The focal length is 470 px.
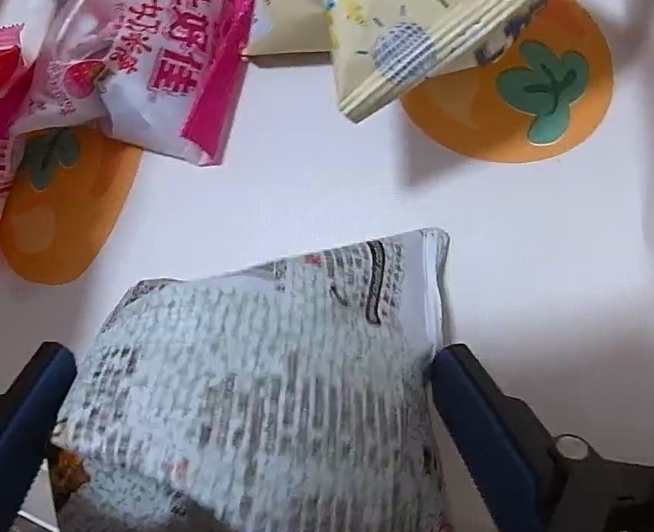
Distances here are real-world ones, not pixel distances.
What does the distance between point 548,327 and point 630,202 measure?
0.044m

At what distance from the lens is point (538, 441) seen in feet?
0.254

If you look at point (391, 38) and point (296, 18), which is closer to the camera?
point (391, 38)

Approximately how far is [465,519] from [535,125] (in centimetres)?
11.0

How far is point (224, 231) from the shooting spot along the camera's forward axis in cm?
14.0

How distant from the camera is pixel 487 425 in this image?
0.085 meters

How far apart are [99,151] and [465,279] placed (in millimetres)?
138

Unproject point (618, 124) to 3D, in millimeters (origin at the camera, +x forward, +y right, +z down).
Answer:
(118, 93, -40)

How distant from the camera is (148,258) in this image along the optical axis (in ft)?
0.475

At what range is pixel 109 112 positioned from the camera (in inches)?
5.56

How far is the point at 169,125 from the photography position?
13.9cm

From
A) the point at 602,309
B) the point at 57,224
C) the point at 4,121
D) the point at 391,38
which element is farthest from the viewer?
the point at 57,224

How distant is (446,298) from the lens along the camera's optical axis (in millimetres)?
121

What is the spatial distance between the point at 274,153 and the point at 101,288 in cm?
7.6

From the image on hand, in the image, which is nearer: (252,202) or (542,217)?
(542,217)

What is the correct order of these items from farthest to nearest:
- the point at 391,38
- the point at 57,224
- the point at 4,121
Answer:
the point at 57,224 → the point at 4,121 → the point at 391,38

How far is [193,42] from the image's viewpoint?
0.136 m

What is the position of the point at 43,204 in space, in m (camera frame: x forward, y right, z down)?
(0.161, -0.114, -0.023)

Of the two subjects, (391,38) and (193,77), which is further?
(193,77)

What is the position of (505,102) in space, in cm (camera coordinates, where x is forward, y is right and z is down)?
(12.6, 5.5, -4.7)

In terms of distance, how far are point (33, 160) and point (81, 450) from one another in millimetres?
154

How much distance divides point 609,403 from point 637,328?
21 millimetres

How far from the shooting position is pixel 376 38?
8.7cm
